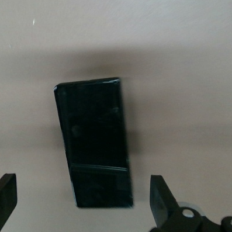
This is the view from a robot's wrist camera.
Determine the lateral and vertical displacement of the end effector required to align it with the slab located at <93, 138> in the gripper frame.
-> right by 0.5 cm, up by 0.8 cm
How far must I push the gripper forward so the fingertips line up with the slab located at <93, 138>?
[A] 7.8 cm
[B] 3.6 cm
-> [A] 7.8 cm
